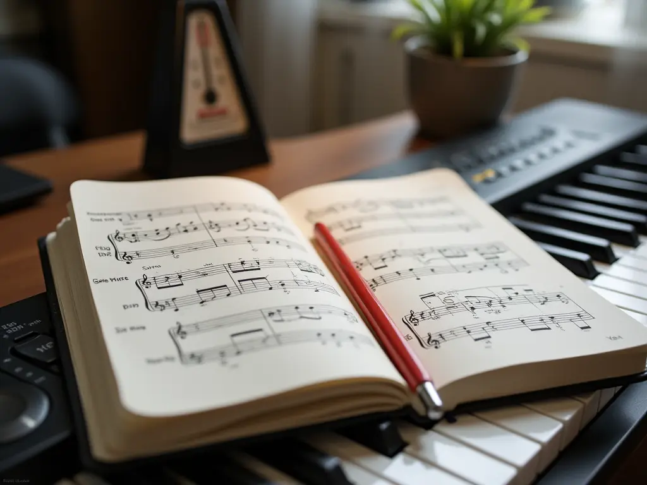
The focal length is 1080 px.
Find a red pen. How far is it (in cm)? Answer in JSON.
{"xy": [380, 323], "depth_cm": 54.3}
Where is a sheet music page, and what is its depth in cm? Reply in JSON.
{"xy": [213, 296], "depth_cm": 52.6}
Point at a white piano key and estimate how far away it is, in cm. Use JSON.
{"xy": [529, 429], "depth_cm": 50.5}
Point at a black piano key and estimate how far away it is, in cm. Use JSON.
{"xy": [581, 223], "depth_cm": 75.2}
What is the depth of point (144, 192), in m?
0.628
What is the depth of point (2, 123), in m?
1.065
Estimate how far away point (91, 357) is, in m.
0.502
